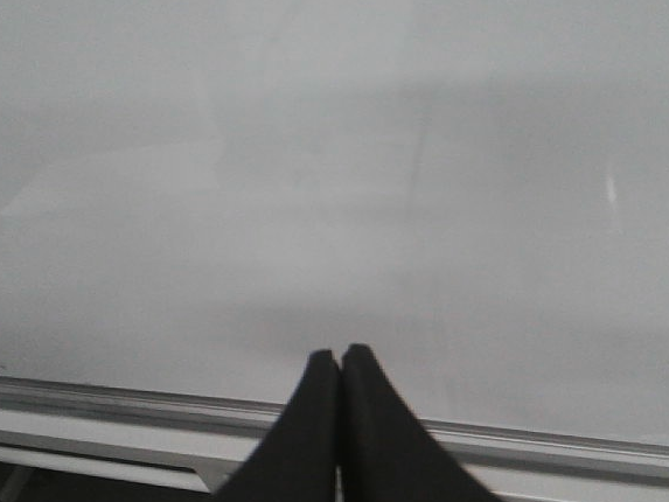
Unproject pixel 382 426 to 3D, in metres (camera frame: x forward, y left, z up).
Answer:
(0.084, -0.007, -0.025)

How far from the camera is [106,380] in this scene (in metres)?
0.308

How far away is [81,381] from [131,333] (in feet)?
0.140

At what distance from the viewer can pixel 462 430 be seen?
0.878 feet

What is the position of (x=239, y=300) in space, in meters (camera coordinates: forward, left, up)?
(0.281, 0.046, -0.024)

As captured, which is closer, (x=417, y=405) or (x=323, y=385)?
(x=323, y=385)

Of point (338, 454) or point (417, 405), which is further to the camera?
point (417, 405)

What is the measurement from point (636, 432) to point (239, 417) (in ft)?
0.628

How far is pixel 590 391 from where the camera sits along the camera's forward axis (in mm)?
256

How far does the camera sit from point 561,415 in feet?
0.850

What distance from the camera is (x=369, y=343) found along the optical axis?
0.268 metres

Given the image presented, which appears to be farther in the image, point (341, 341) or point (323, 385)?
point (341, 341)

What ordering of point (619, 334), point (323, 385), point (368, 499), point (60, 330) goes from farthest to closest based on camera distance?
point (60, 330)
point (619, 334)
point (323, 385)
point (368, 499)

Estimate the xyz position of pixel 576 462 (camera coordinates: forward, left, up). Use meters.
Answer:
(0.255, -0.106, -0.093)

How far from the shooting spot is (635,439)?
25.4cm

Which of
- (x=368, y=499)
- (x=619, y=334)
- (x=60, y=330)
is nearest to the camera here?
(x=368, y=499)

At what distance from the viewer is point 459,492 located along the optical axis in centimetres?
6.8

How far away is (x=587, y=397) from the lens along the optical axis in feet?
0.842

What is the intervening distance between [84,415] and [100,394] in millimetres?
50

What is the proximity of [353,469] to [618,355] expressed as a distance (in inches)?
8.01

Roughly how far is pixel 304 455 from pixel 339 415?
1.4 centimetres

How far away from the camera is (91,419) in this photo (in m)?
0.352

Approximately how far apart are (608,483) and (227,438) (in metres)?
0.198
